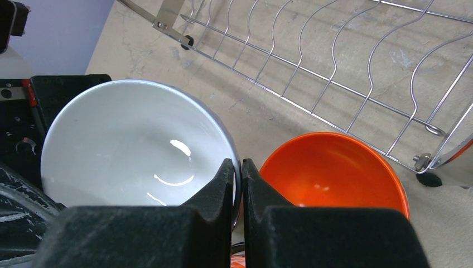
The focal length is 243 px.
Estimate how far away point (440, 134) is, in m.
0.211
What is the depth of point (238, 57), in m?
0.347
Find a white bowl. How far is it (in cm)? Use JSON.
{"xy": [129, 145], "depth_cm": 16.9}
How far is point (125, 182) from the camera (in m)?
0.175
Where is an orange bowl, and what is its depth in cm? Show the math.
Position in the image: (335, 173)
Edge pixels: (264, 162), (398, 179)
Size in the image = √((398 - 264)² + (179 - 162)²) = 135 px
Actual size ≈ 9.8 cm
Depth = focal length · actual size / size in the image = 243 · 9.8 / 135 = 17.6 cm
